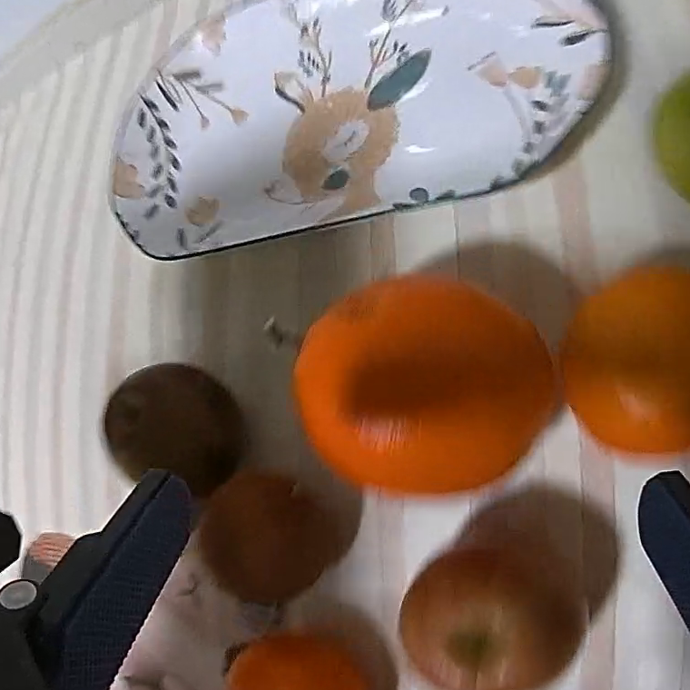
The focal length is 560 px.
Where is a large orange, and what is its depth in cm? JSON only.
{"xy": [422, 382], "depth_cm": 15.8}
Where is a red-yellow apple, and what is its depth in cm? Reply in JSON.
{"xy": [490, 618], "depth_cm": 14.7}
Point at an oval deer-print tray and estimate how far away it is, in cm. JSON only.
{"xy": [490, 1], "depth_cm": 22.9}
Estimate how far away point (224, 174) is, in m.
0.27
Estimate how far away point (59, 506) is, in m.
0.28
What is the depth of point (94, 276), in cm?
30.3
